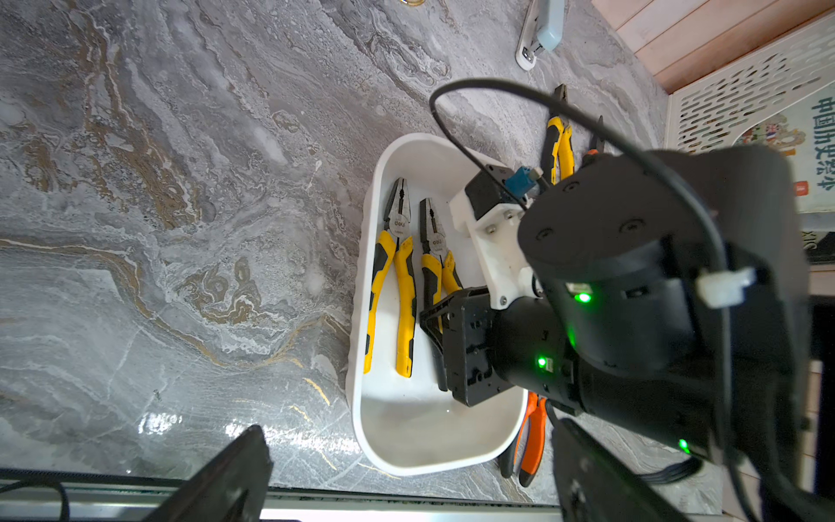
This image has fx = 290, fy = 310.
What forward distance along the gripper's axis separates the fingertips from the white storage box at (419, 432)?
Approximately 11 centimetres
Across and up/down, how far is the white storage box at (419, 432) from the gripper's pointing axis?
Right 1 centimetre, then down 15 centimetres
